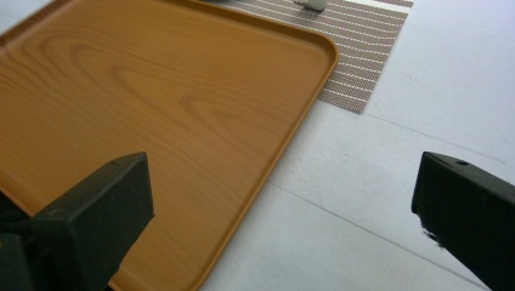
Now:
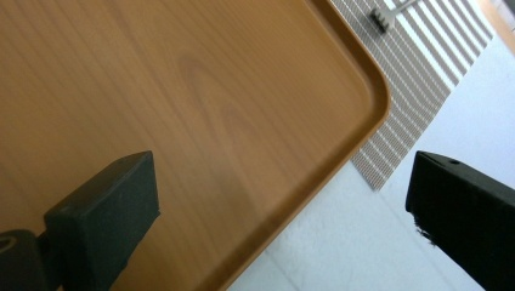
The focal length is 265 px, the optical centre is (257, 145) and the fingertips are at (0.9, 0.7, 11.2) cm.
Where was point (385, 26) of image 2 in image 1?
[322, 8]
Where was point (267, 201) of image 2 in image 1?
[266, 153]
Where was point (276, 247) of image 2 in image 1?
[286, 182]
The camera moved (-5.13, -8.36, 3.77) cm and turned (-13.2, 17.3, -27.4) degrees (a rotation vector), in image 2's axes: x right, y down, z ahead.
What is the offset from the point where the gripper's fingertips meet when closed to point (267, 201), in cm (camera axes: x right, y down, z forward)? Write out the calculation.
Same point in image 1: (266, 153)
Lens distortion: small
Without the rotation = (266, 153) rotated by (13.2, -17.3, 27.4) degrees = (196, 76)
Parallax in y = 76 − 201 = -125 px
Pixels from centre = 76 − 145 = -69 px
Depth = (focal length × move down − pixels from centre × move ahead) / parallax = (265 × (-8.36) − (-69) × 3.77) / (-125) = (-2215.4 − (-260.13)) / (-125) = -1955.27 / (-125) = 15.6 cm
Right of the camera = (x − centre x) × depth / focal length = (267 − 257) × 15.6 / 265 = 0.6 cm
Down from the camera = (y − centre y) × depth / focal length = (201 − 145) × 15.6 / 265 = 3.3 cm
From the fingertips = (right, down, depth) − fingertips = (0.6, 3.3, 15.6) − (0.9, 0.7, 11.2) = (-0.3, 2.6, 4.4) cm
Is that point where the fingertips would close? no
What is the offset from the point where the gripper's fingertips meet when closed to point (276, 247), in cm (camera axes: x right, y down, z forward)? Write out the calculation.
Same point in image 1: (286, 182)
Lens distortion: small
Without the rotation = (286, 182) rotated by (13.2, -17.3, 27.4) degrees = (202, 113)
Parallax in y = 113 − 247 = -134 px
Pixels from centre = 113 − 145 = -32 px
Depth = (focal length × move down − pixels from centre × move ahead) / parallax = (265 × (-8.36) − (-32) × 3.77) / (-134) = (-2215.4 − (-120.64)) / (-134) = -2094.76 / (-134) = 15.6 cm
Right of the camera = (x − centre x) × depth / focal length = (276 − 257) × 15.6 / 265 = 1.1 cm
Down from the camera = (y − centre y) × depth / focal length = (247 − 145) × 15.6 / 265 = 6.0 cm
From the fingertips = (right, down, depth) − fingertips = (1.1, 6.0, 15.6) − (0.9, 0.7, 11.2) = (0.2, 5.3, 4.4) cm
Is that point where the fingertips would close? no
